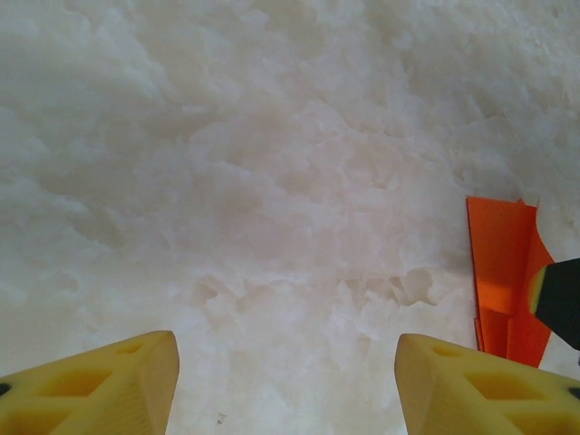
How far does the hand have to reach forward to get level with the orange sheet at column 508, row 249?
7.5 in
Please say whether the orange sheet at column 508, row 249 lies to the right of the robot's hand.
yes
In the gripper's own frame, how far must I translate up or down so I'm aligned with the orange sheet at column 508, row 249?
down by 3.2 in
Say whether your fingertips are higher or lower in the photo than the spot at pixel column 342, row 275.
lower
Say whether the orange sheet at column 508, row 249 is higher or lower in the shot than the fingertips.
higher
